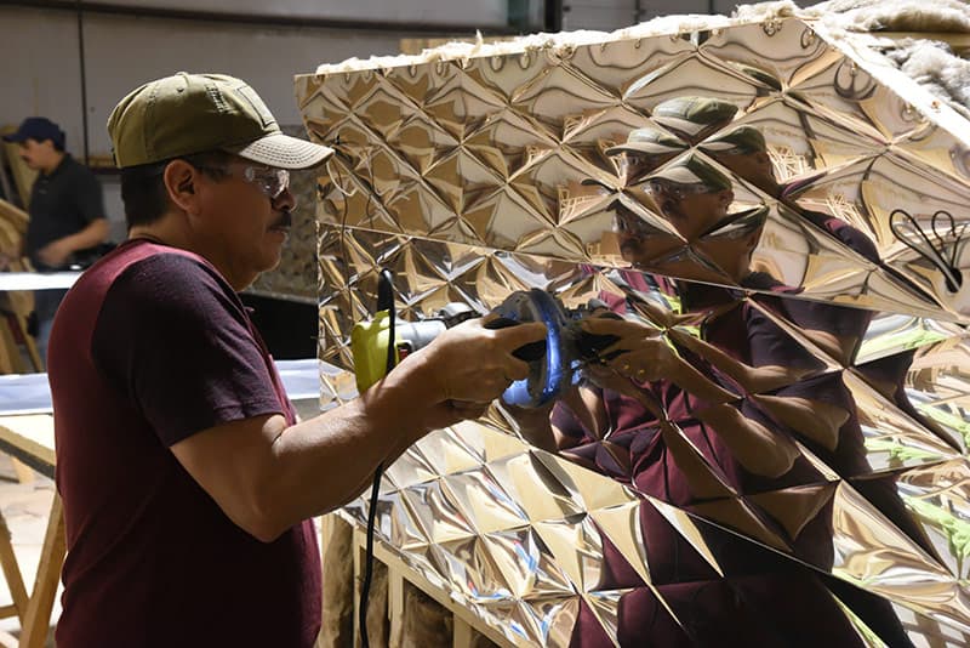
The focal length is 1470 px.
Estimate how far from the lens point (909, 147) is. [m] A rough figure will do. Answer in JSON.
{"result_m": 1.3}
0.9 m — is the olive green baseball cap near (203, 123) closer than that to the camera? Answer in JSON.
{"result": false}
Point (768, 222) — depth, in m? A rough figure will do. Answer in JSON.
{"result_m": 1.5}
